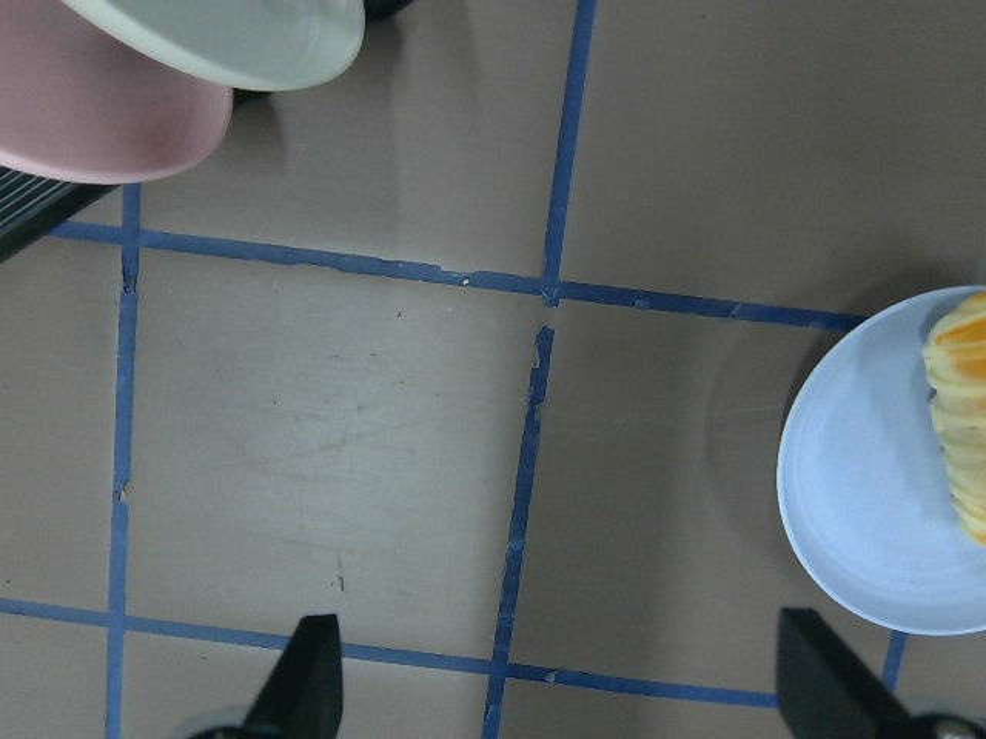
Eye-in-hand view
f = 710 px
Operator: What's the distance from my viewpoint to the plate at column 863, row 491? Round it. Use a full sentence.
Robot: By my estimate, the plate at column 863, row 491 is 0.42 meters from the camera.
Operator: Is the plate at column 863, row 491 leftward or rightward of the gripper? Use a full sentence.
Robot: In the photo, the plate at column 863, row 491 is found to the right of the gripper.
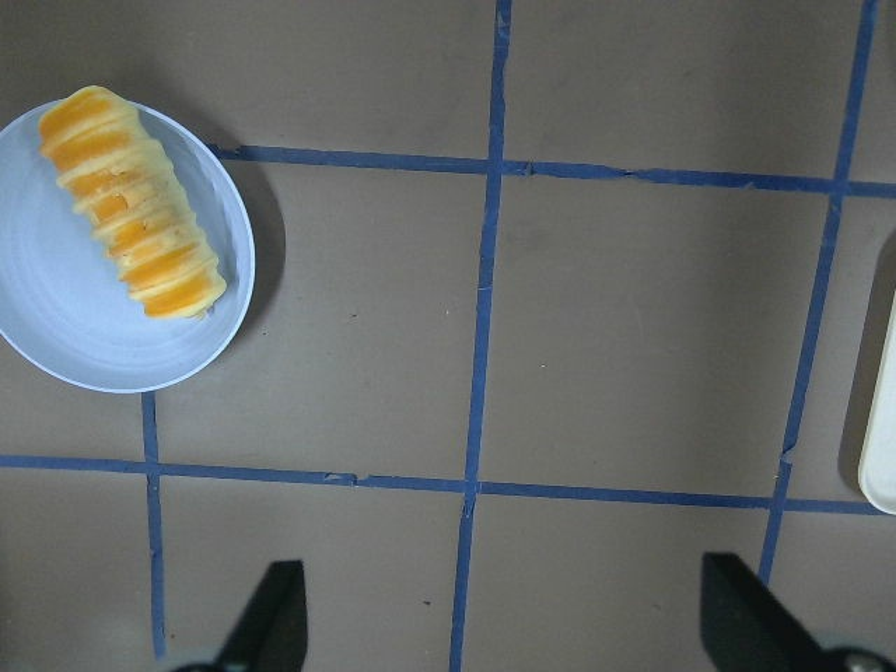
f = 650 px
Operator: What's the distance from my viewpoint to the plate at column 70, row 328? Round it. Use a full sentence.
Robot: By my estimate, the plate is 0.47 meters from the camera.
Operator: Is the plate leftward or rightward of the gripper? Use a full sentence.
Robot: In the photo, the plate is found to the left of the gripper.
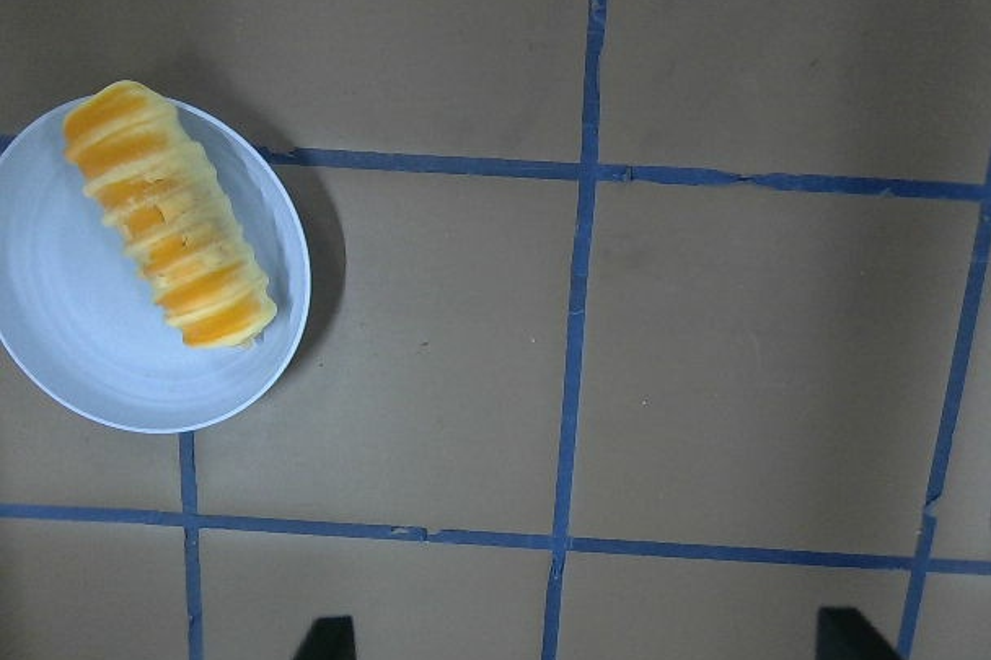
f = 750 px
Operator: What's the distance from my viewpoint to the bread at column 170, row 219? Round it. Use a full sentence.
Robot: By my estimate, the bread at column 170, row 219 is 0.41 meters from the camera.
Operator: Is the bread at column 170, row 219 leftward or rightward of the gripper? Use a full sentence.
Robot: In the photo, the bread at column 170, row 219 is found to the left of the gripper.
